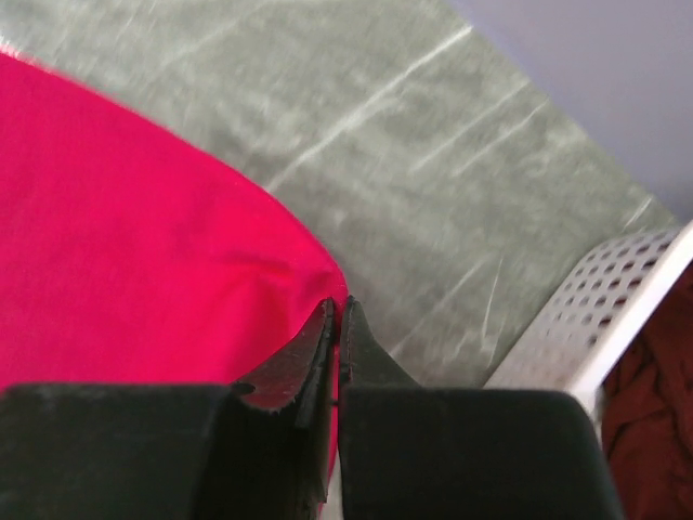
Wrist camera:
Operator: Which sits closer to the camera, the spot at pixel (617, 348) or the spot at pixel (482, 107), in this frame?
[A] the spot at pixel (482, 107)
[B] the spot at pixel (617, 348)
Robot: [B]
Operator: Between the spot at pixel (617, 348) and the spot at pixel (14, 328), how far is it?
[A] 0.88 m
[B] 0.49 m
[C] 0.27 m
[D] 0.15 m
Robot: [C]
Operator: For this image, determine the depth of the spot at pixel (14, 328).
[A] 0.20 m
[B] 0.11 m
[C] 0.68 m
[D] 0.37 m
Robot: [A]
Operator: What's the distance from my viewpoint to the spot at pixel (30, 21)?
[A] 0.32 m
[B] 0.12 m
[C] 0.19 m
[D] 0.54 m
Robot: [C]
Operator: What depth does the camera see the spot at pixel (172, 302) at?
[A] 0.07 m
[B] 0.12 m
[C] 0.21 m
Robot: [C]
